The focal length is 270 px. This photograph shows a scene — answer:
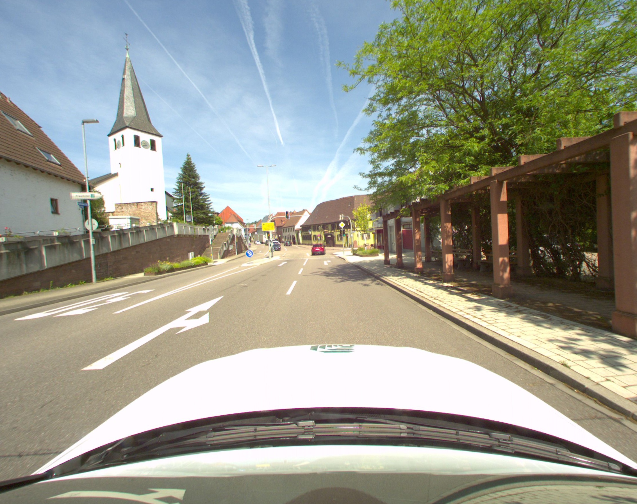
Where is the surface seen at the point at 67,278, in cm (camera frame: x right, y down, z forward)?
(-1184, 120, 1340)

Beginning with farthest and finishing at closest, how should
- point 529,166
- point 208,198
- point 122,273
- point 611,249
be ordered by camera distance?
point 208,198 → point 122,273 → point 611,249 → point 529,166

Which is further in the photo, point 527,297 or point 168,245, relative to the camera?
point 168,245

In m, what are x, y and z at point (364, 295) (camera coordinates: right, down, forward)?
(1.33, 1.23, 7.90)

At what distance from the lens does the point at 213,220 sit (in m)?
54.4

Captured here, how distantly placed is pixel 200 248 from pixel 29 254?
1179 inches

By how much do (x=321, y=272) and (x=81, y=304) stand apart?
31.6 ft

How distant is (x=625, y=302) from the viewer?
5.13 metres

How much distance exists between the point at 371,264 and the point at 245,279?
27.3 ft

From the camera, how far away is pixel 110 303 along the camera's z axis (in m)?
8.29

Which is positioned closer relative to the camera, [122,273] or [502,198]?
[502,198]

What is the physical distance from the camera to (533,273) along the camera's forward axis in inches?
360

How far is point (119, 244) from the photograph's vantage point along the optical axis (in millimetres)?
17883

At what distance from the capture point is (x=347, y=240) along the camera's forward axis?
64.0m

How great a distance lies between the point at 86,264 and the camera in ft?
48.8

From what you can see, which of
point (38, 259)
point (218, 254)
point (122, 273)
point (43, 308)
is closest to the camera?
point (43, 308)

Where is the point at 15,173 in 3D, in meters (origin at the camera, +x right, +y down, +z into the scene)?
(-17.24, -4.46, 16.05)

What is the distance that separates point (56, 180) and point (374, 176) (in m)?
22.4

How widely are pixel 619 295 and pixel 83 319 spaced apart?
11.6 meters

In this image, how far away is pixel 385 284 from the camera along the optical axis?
10.0m

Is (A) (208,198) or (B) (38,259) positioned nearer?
(B) (38,259)

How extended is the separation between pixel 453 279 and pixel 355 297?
12.6 feet

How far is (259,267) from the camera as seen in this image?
19.4m
